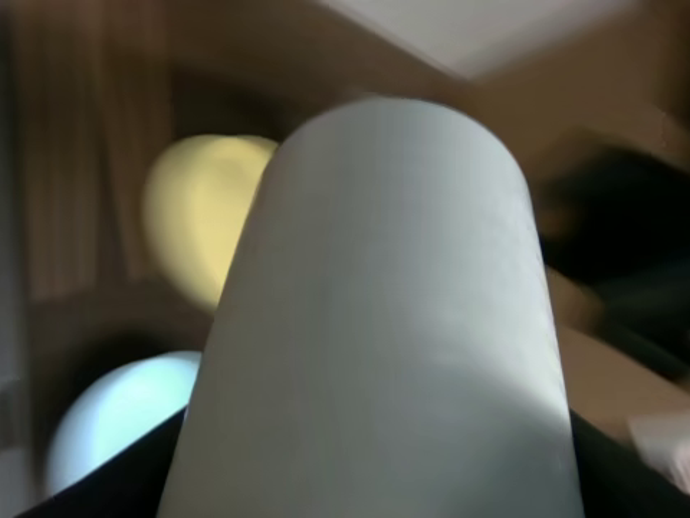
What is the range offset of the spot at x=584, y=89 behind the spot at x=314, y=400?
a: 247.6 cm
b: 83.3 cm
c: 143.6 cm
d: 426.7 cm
b: 83.3 cm
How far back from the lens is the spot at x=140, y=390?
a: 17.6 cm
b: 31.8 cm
b: 31.8 cm
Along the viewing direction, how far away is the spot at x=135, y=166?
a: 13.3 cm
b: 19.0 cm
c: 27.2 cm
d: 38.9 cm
d: 38.9 cm
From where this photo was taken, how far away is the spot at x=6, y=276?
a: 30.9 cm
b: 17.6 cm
a: 30.9 cm
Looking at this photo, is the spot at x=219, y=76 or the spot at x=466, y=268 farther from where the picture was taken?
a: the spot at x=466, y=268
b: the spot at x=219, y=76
b: the spot at x=219, y=76
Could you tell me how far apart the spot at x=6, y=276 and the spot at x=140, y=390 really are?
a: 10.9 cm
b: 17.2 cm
a: 10.9 cm
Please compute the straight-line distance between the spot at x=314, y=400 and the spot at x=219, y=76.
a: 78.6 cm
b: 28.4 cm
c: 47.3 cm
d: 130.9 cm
c: 47.3 cm
